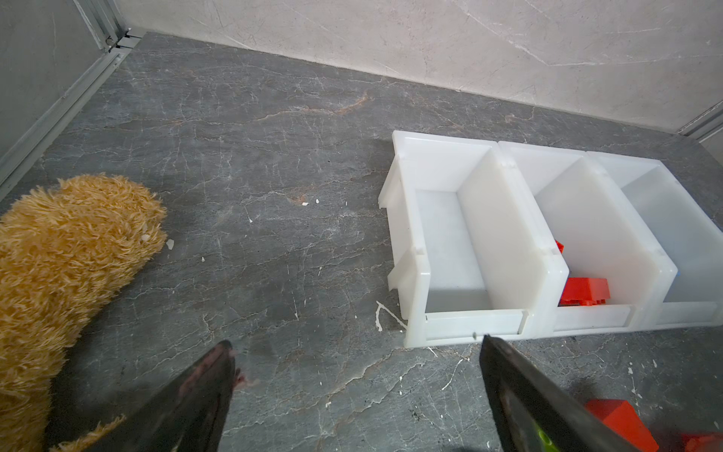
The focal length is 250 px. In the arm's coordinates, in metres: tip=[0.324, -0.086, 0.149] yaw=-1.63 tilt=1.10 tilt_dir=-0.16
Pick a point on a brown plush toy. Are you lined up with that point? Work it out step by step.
Brown plush toy: at (81, 234)
Spot straight below the gripper: (330, 387)
Gap right in the image: about -0.159 m
Gap up in the image: about 0.067 m
Image right, in the arm's axes = (cos(yaw), sin(yaw)) = (cos(-1.63), sin(-1.63)) = (-0.059, -0.998)
Image up, in the arm's axes = (-sin(yaw), cos(yaw)) = (0.998, -0.059)
Move = gap right * image right + gap up * image up = -0.159 * (-0.059, -0.998) + 0.067 * (0.998, -0.059) = (0.076, 0.155) m
Target = tip + move = (0.324, -0.086) + (0.076, 0.155) = (0.400, 0.069) m
Distance to move = sqrt(0.076^2 + 0.155^2) = 0.173 m
Lined up (within 0.02 m)? 0.173 >= 0.02, so no
